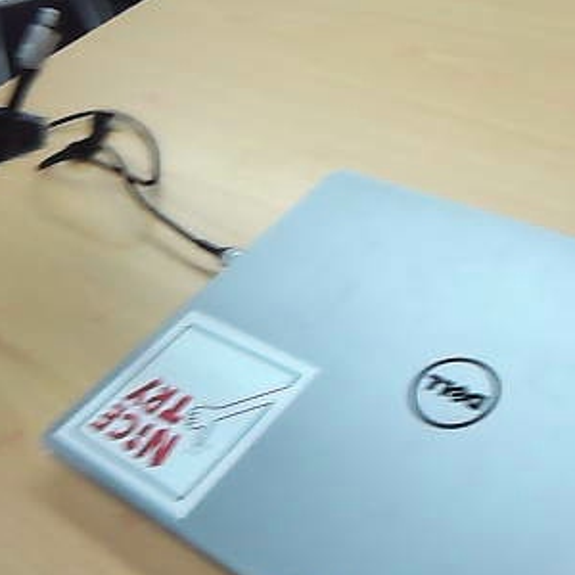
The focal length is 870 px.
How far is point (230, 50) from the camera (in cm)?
71.7
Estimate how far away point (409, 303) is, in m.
0.432
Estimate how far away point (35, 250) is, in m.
0.554
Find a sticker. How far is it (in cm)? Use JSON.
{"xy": [188, 407], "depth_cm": 40.5}
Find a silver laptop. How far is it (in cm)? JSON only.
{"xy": [478, 420], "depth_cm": 37.3}
